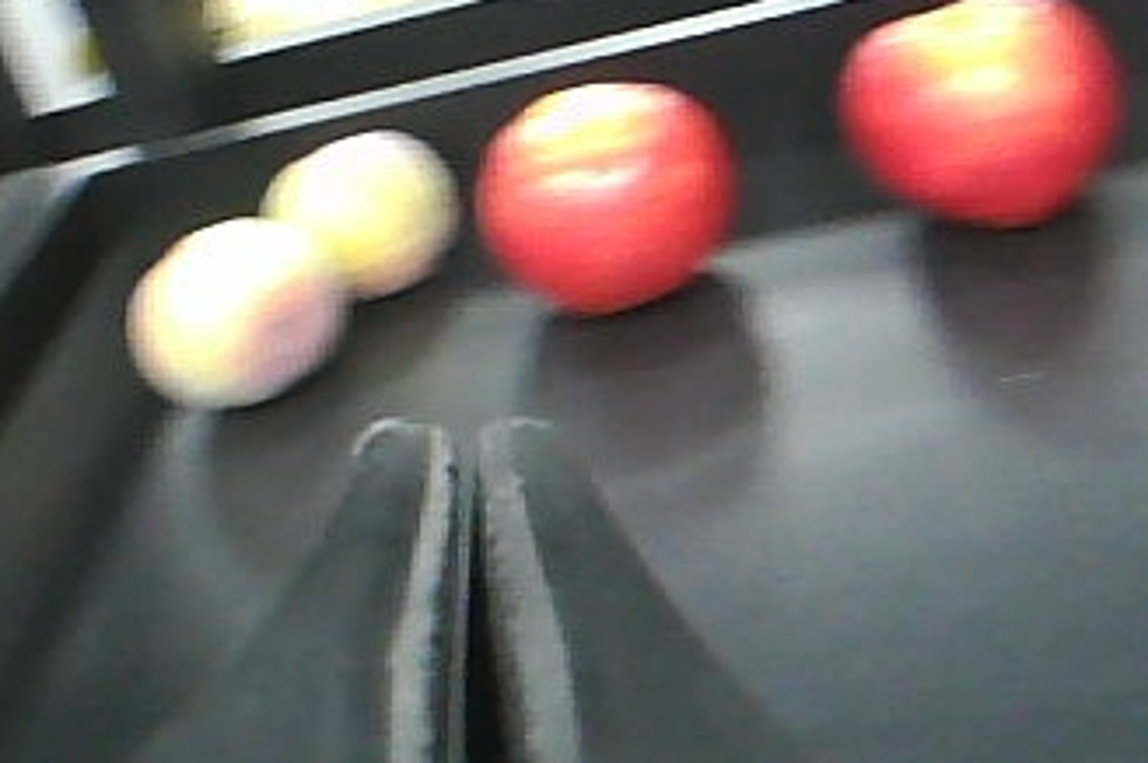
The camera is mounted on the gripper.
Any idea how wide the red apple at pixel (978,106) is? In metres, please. 0.104 m
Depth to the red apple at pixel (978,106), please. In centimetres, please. 66.0 cm
